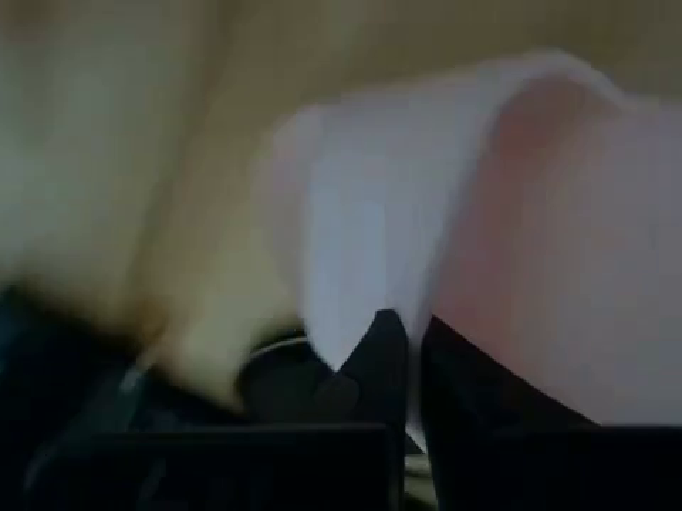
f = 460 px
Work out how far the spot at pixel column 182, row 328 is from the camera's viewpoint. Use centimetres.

32.7 centimetres.

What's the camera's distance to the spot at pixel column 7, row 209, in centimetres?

29.3 centimetres.

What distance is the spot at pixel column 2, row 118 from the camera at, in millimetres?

256 millimetres.

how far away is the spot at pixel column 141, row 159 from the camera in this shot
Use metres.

0.253 metres.

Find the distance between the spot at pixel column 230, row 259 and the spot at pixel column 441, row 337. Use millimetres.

211 millimetres.

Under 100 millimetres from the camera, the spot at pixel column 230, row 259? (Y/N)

N.

